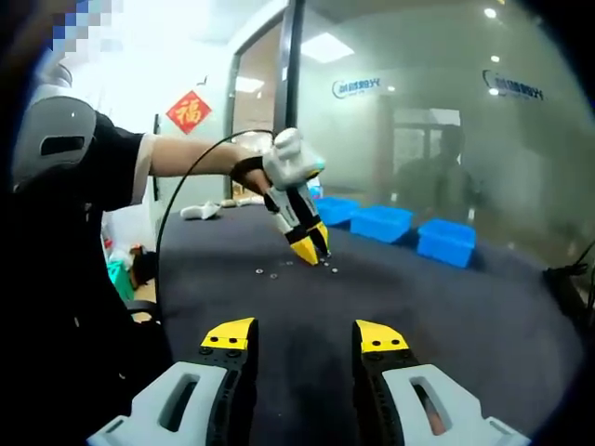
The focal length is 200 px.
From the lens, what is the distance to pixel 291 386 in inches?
4.39

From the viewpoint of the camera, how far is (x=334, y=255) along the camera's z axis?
34.8cm

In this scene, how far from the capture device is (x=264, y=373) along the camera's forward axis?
4.75 inches

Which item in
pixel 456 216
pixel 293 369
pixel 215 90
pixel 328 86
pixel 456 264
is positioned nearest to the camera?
pixel 293 369

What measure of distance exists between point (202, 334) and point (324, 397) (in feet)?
0.409

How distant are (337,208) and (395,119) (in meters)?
0.410

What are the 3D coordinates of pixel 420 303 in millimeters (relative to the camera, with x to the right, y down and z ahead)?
(143, 94, 204)

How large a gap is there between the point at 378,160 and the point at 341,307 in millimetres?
618

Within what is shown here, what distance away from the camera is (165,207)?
144.0cm

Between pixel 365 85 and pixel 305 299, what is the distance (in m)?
0.800

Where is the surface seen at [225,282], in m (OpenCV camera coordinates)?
(-0.110, 0.074, 0.245)

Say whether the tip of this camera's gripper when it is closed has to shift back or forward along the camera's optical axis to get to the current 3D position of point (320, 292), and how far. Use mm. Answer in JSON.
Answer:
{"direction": "forward", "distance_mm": 110}

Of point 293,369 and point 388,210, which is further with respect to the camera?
point 388,210

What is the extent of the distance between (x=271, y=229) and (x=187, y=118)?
162.6cm

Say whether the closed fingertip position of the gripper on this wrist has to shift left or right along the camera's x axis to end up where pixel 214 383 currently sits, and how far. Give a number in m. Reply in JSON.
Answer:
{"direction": "left", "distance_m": 0.043}

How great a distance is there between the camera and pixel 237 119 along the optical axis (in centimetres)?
156.2

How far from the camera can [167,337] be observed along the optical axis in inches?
5.29

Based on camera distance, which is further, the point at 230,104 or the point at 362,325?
the point at 230,104

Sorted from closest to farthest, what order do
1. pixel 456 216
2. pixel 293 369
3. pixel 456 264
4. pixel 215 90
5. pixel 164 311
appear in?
pixel 293 369
pixel 164 311
pixel 456 264
pixel 456 216
pixel 215 90

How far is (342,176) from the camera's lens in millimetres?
810

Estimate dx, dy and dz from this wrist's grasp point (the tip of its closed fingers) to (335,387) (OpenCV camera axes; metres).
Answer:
(0.010, 0.063, -0.018)

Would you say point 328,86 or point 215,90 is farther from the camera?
point 215,90

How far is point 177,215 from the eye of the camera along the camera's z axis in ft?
2.017

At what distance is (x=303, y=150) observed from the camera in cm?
25.2

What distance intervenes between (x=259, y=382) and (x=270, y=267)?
0.632 ft

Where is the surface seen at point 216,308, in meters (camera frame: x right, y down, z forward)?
(-0.102, 0.090, 0.193)

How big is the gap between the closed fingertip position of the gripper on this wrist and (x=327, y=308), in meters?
0.085
